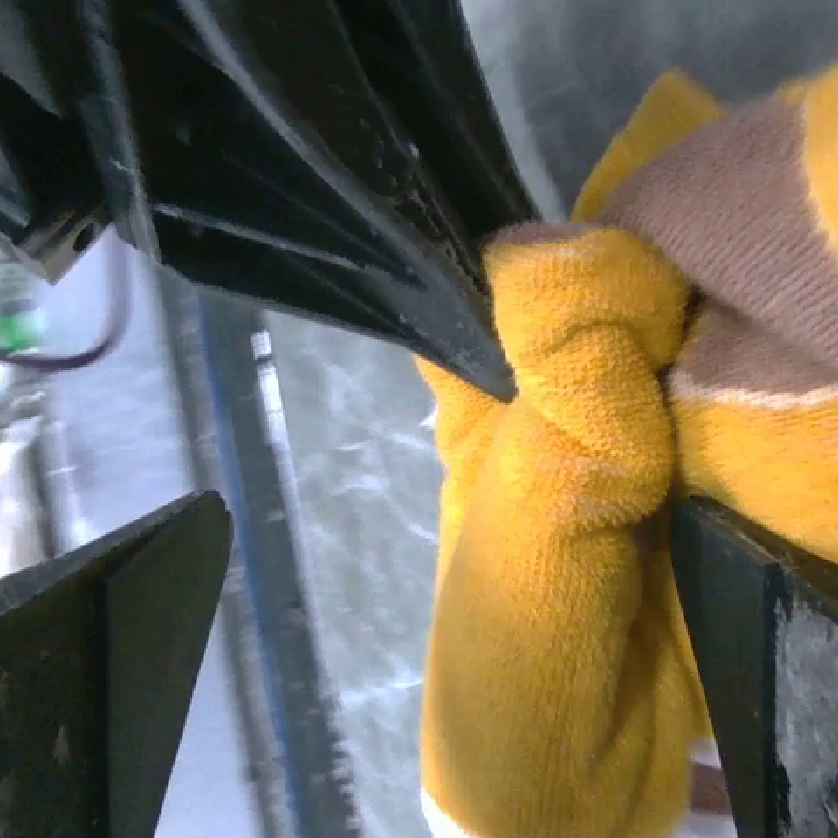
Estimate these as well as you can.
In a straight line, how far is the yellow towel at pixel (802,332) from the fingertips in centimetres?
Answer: approximately 7.4 centimeters
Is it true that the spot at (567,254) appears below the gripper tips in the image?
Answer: no
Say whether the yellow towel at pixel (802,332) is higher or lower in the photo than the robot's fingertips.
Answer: higher
